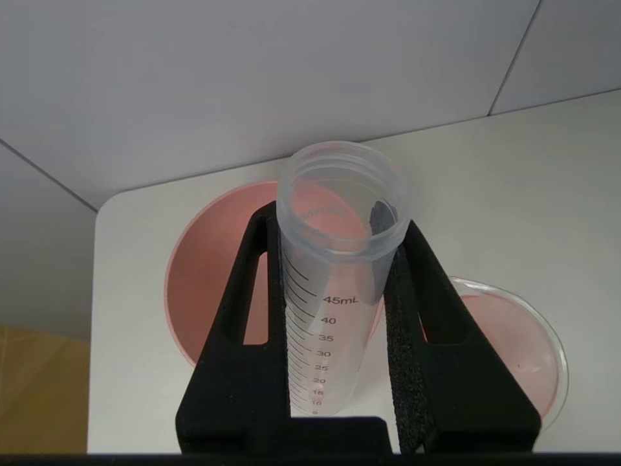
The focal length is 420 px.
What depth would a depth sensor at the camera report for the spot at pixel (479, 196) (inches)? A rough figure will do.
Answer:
around 15 inches
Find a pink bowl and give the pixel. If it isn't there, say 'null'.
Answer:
(207, 292)
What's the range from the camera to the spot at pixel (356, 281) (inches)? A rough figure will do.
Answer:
around 4 inches
